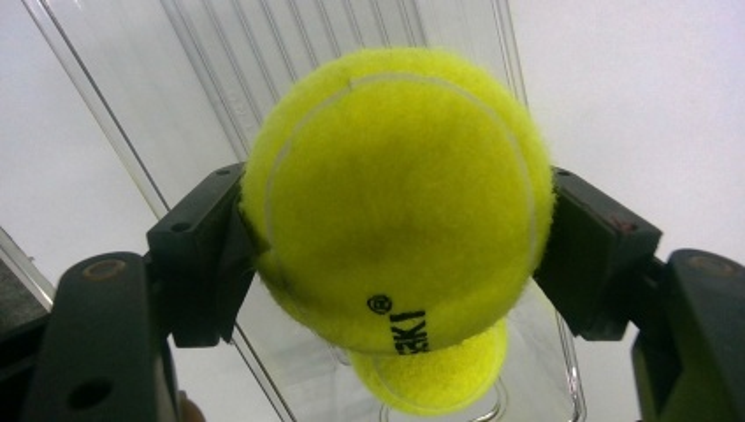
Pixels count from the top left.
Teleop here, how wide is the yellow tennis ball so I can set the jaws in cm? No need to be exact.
7 cm
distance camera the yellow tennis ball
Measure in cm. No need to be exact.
8 cm
